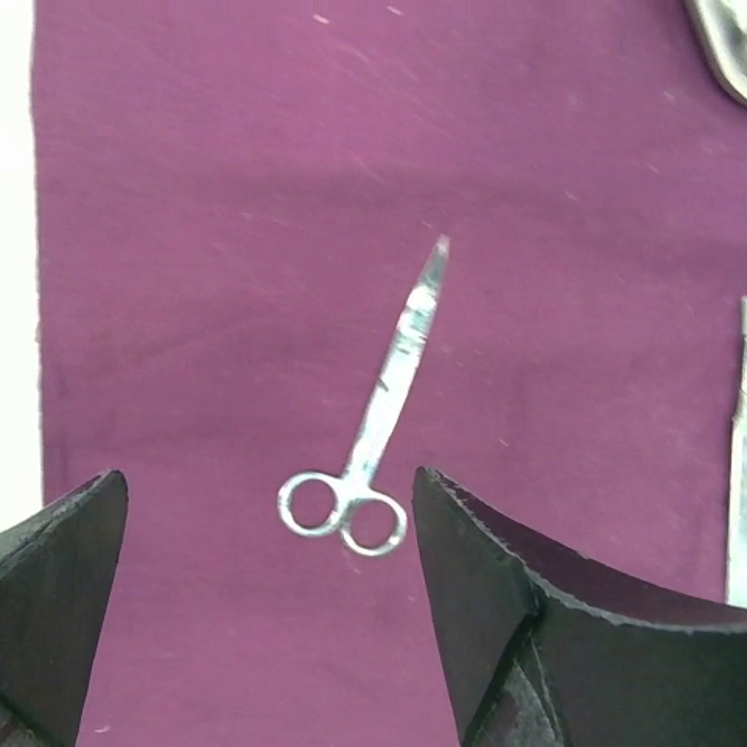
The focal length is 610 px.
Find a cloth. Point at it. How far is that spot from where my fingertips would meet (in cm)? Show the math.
Where the fingertips would meet: at (270, 478), depth ≈ 14.8 cm
Cloth: at (257, 164), depth ≈ 24.3 cm
Ahead = object depth - fingertip depth = 24.3 - 14.8 = 9.5 cm
Right of the fingertips ≈ -1.1 cm
Down from the fingertips ≈ -11.0 cm
Distance = √(ahead² + right² + down²) = √(9.5² + (-1.1)² + (-11.0)²) = 14.6 cm
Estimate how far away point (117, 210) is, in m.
0.245
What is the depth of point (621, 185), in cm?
24.4
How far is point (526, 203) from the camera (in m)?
0.245
